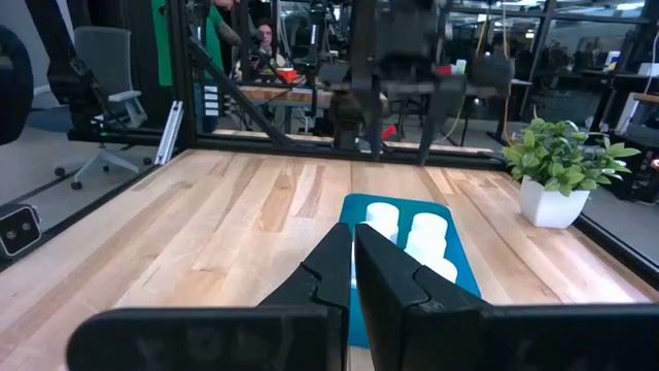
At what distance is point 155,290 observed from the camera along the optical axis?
33.7cm

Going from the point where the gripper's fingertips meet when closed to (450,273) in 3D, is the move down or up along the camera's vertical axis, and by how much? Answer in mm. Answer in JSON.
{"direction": "down", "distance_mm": 55}

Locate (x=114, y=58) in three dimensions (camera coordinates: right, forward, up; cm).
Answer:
(-155.1, 240.5, 91.6)

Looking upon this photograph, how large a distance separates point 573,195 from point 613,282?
0.416 feet

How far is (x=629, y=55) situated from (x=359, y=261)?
4901 mm

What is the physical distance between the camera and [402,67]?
31.6 centimetres

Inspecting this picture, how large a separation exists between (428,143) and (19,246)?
0.46 metres

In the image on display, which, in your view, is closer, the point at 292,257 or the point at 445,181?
the point at 292,257

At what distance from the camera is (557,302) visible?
14.09 inches

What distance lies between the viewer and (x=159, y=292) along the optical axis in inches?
13.15

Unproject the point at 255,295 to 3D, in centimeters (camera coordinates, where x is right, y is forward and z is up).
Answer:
(-7.4, 34.1, -11.2)

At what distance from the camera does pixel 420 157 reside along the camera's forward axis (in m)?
0.34

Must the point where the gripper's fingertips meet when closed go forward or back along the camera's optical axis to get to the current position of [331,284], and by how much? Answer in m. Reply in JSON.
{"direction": "back", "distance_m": 0.043}

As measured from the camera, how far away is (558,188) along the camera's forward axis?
17.57 inches

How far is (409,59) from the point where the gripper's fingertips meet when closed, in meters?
0.24

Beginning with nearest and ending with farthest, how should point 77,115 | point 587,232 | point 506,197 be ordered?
point 587,232
point 506,197
point 77,115

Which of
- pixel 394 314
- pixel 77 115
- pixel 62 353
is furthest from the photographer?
pixel 77 115

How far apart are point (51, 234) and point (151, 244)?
0.400ft

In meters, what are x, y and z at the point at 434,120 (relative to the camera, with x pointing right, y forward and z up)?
(0.101, 0.322, 0.062)

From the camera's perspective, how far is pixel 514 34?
4033 mm

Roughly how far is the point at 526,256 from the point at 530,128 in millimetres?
189

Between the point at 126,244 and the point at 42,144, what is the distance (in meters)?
3.83

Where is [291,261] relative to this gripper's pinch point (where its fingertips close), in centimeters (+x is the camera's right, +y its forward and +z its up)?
(-5.5, 29.0, -7.2)

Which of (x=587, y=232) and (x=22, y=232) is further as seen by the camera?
(x=587, y=232)

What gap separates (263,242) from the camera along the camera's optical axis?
16.92 inches

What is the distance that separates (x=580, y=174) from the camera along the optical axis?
43.2 cm

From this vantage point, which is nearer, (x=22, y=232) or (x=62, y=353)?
(x=62, y=353)
